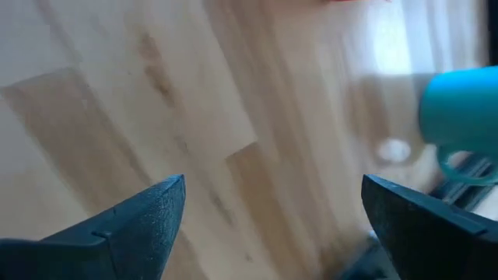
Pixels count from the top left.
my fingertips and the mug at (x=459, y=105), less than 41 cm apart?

Yes.

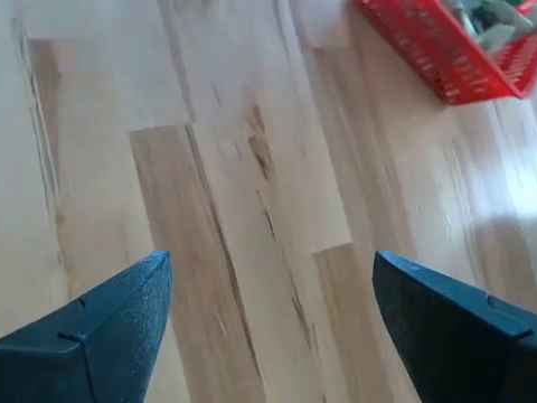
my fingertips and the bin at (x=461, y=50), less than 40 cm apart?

Yes.

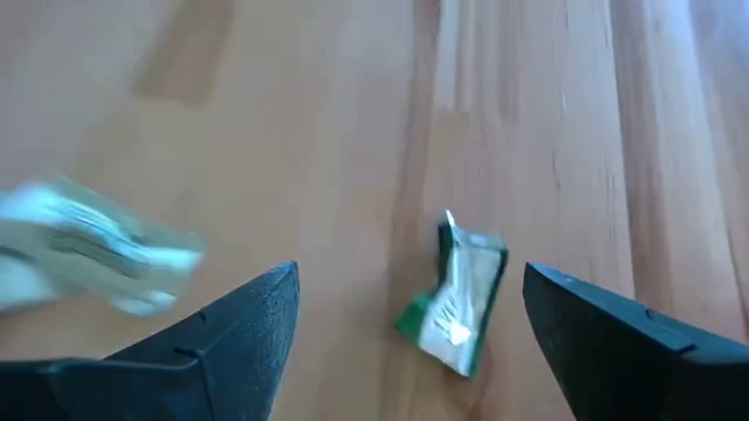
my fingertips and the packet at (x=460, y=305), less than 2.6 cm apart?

No.

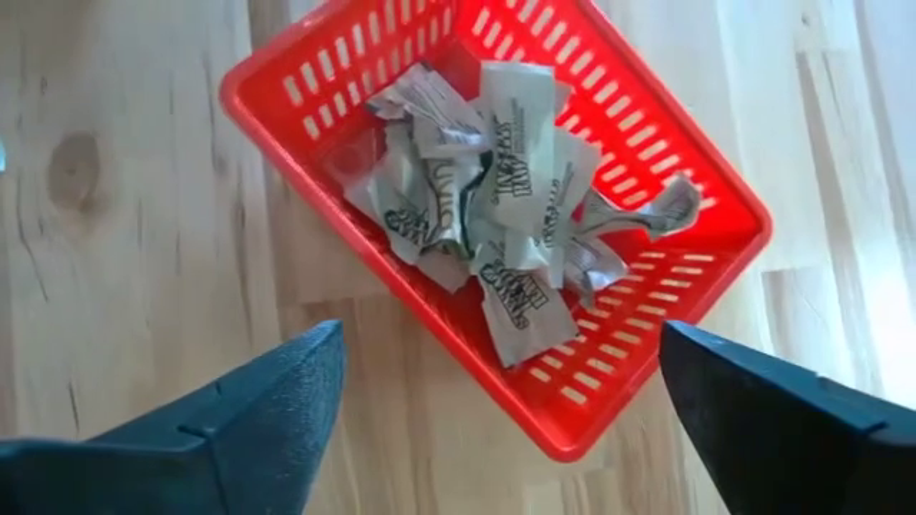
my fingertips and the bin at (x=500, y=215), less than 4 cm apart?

No.

